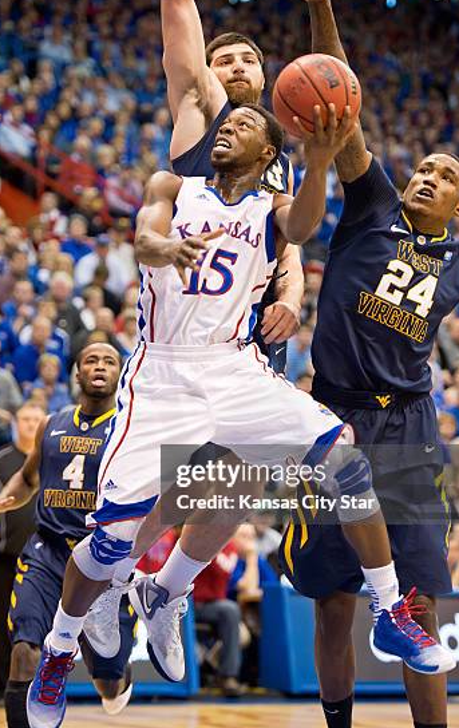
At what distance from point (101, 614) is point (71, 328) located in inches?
285

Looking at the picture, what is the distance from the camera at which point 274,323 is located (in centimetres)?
594

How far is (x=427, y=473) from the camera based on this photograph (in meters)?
6.27

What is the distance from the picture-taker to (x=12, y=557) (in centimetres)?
1049

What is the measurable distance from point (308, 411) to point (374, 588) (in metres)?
0.84

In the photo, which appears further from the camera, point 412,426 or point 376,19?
point 376,19

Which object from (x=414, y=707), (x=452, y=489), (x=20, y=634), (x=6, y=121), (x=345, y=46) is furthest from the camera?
(x=345, y=46)

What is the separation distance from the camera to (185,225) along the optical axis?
5686 mm

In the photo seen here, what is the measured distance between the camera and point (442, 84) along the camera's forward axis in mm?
26722

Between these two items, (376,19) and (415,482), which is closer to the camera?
(415,482)

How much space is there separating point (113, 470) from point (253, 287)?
99 centimetres

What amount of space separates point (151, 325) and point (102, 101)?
44.5ft

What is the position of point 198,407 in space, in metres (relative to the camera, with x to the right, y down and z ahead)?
(-0.13, 0.18, 5.59)

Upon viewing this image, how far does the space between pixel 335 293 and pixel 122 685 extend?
2875 mm

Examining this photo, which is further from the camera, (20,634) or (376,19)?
(376,19)

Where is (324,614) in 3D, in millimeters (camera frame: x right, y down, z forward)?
(460, 1214, 6563)

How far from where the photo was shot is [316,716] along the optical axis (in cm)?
1053

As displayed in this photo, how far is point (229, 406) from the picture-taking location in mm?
5592

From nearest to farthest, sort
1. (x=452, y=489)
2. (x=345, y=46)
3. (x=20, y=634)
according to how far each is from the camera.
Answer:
(x=20, y=634)
(x=452, y=489)
(x=345, y=46)

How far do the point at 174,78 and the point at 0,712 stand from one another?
5.62m

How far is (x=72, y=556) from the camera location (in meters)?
5.99

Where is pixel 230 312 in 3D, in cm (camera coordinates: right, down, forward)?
(1, -22, 574)

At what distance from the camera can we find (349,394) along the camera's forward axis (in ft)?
20.8
